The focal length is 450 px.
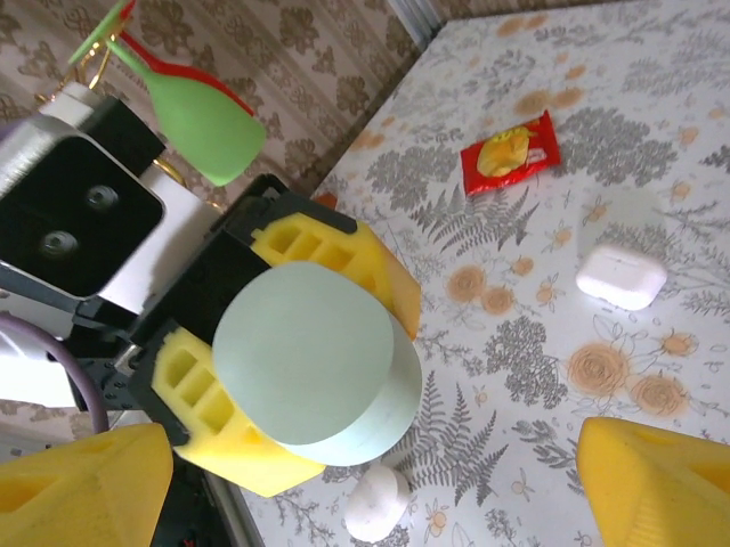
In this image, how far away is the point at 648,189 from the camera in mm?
375

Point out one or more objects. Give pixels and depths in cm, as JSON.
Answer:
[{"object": "red packet", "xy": [510, 150], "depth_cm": 47.1}, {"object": "charging case", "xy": [622, 274], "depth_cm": 33.1}]

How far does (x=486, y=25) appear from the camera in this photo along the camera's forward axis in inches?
25.97

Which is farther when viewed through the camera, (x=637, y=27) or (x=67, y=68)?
(x=67, y=68)

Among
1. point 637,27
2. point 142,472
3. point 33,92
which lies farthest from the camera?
point 33,92

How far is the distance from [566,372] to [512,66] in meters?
0.415

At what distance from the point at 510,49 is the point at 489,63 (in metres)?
0.030

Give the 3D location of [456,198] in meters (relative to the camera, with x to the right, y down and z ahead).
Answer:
(0.101, -0.085, 0.510)

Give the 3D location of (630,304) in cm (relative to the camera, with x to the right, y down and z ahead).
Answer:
(19.4, 2.4, 32.8)

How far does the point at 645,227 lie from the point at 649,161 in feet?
0.231

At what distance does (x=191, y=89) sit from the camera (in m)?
0.428

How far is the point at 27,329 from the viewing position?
0.758 feet

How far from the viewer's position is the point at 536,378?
0.352m

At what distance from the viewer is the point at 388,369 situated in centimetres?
9.3

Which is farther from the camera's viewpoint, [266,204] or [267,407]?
[266,204]

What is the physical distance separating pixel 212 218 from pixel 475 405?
10.94 inches

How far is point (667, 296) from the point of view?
324 mm

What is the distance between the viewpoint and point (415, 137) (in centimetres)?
62.3
